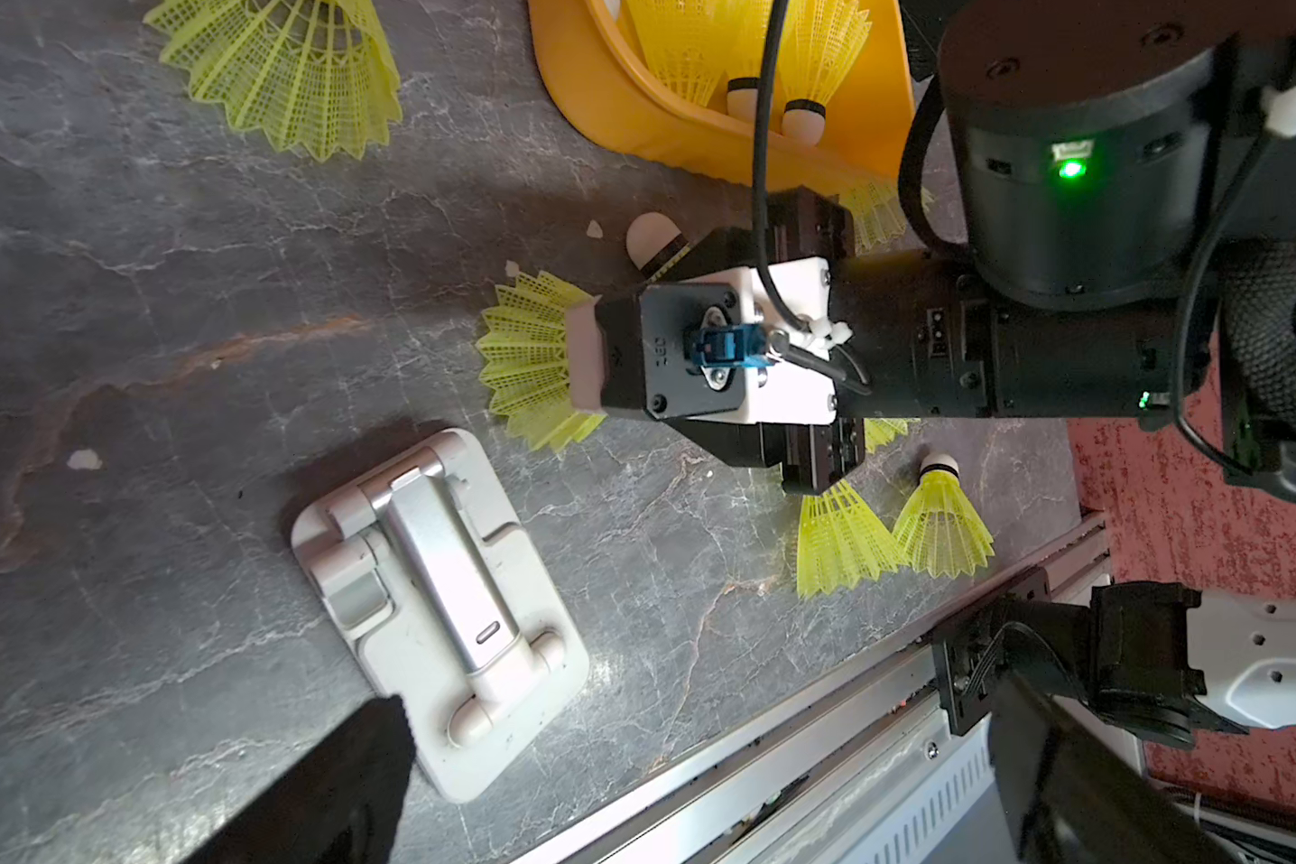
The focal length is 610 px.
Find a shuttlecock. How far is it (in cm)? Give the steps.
Position in the image: (268, 18)
Edge pixels: (193, 98), (373, 8)
Size in the image = sqrt((373 - 193)^2 + (98 - 8)^2) = 201 px
Actual size: about 6.5 cm
Depth = focal length * actual size / size in the image = 610 * 6.5 / 201 = 19.7 cm
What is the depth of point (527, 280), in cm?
26.1
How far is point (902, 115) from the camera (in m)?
0.387
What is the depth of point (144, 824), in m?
0.165
